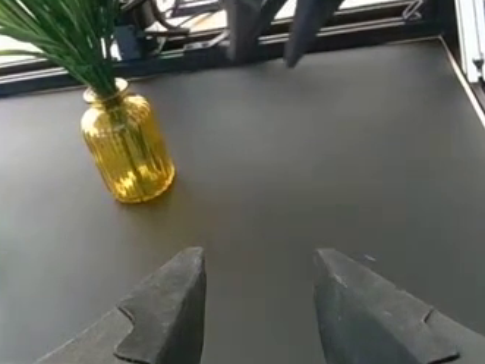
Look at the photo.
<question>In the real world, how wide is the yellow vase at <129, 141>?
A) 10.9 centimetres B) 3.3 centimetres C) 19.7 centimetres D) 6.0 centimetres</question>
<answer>D)</answer>
